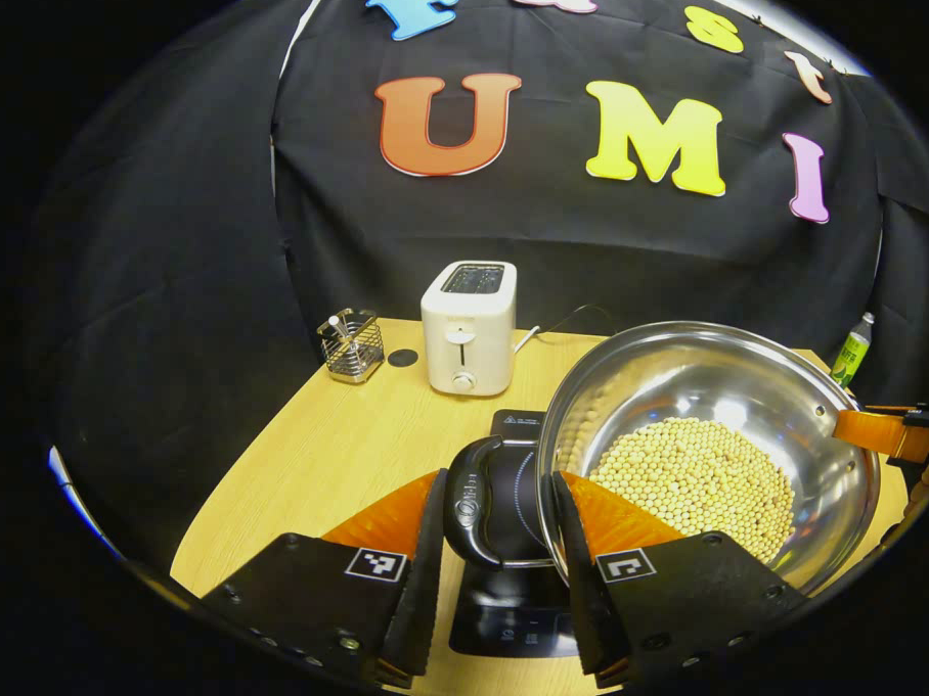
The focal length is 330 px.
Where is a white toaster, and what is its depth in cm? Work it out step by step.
Pixel: (470, 293)
Opposite edges: (423, 325), (513, 329)
Size in the image = √((513 − 423)² + (329 − 325)²) = 90 px
True size ≈ 11.5 cm
Depth = focal length × true size / size in the image = 330 × 11.5 / 90 = 42.2 cm
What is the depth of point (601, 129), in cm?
53.7
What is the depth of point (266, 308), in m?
0.571
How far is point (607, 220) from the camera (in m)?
0.635
